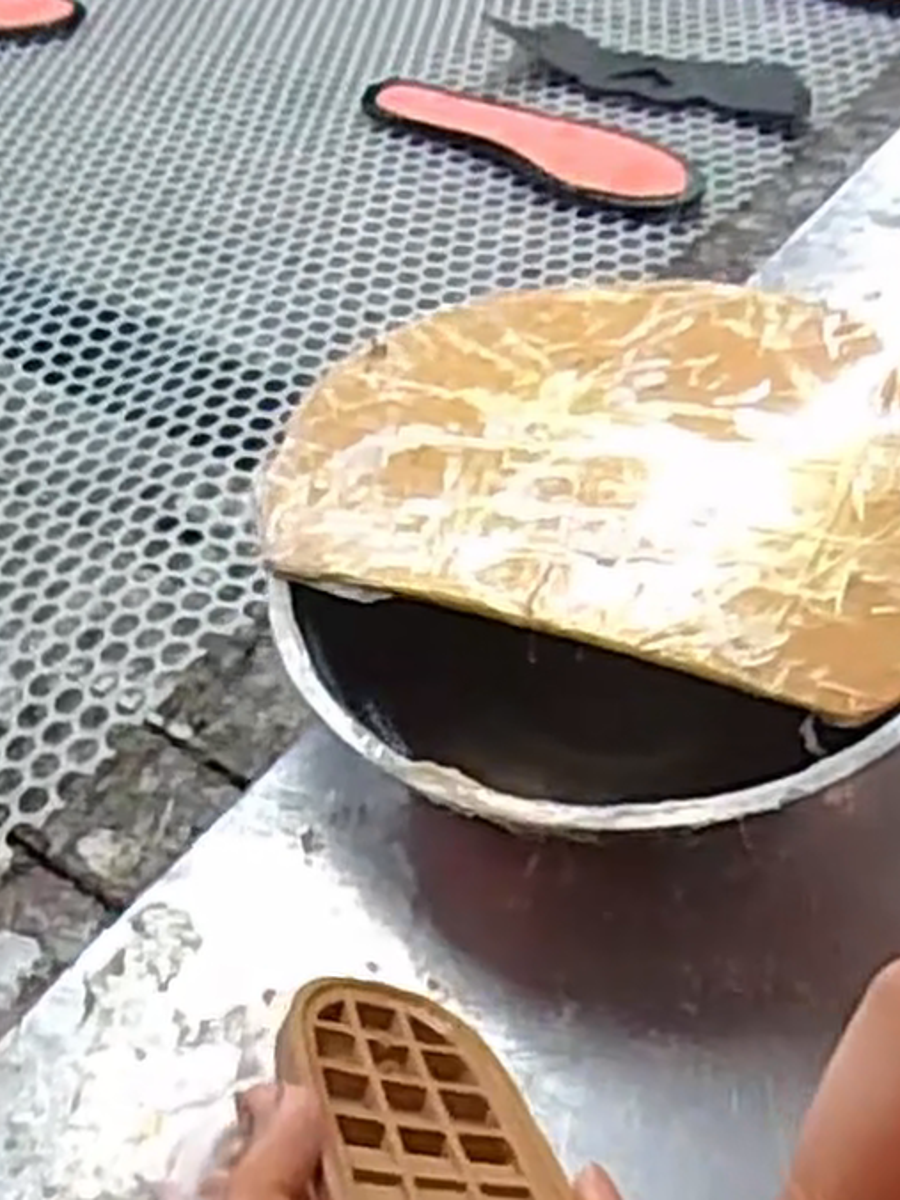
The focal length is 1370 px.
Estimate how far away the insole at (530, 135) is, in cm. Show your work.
Edges: (362, 99), (700, 192)
Real size ≈ 20.6 cm
Size in the image = √((700 - 362)² + (192 - 99)²) = 351 px
Distance from the camera = focal length · real size / size in the image = 1370 · 20.6 / 351 = 80.4 cm
